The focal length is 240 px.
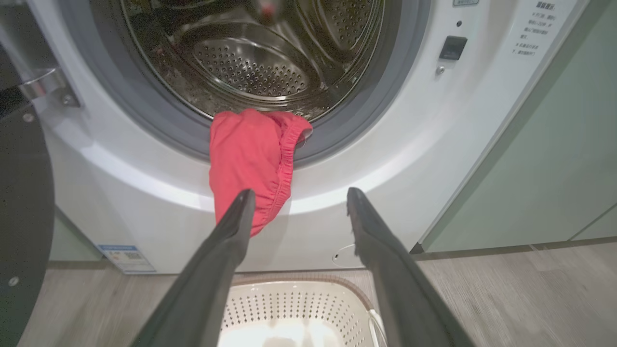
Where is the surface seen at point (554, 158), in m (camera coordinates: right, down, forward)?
(0.381, -0.012, 0.348)

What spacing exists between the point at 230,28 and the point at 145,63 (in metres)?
0.322

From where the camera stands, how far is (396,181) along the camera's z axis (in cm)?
34.6

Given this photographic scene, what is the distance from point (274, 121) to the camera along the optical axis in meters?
0.316

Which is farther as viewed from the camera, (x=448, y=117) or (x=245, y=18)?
(x=245, y=18)

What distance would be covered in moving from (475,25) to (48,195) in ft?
1.523

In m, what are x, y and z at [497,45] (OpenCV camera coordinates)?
(0.187, -0.119, 0.225)

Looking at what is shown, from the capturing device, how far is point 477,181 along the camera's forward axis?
0.371 m

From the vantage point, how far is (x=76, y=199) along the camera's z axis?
330 mm

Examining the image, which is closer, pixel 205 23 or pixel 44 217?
pixel 44 217

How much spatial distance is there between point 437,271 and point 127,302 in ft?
2.310

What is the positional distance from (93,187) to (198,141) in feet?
0.534

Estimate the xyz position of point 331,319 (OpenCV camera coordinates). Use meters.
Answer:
(0.049, 0.293, 0.450)

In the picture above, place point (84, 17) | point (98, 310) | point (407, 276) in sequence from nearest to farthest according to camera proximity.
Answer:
1. point (407, 276)
2. point (84, 17)
3. point (98, 310)

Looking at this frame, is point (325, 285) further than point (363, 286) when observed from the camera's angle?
No

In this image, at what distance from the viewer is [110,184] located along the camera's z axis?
314 mm

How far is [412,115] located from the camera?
0.292 m

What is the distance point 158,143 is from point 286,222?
0.219 metres

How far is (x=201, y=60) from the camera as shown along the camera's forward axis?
1.891ft

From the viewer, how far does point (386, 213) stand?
39.8cm

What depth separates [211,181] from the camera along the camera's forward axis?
30.4cm

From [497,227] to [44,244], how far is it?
71.0 cm

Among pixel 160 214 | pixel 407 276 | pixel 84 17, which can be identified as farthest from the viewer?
pixel 160 214
